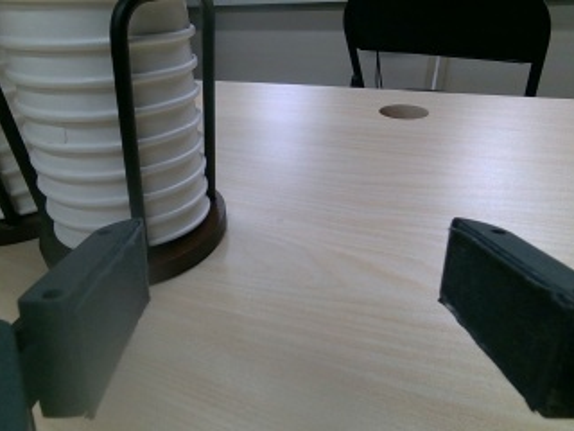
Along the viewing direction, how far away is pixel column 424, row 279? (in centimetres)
19.7 cm.
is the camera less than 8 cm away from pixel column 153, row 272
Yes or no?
No.
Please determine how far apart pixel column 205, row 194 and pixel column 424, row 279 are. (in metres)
Just about 0.125 m.
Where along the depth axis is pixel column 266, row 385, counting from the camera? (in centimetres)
Its depth is about 14.8 cm.
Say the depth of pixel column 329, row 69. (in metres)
The camera is 1.495 m from pixel column 329, row 69.
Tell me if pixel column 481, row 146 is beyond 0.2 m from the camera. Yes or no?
Yes.
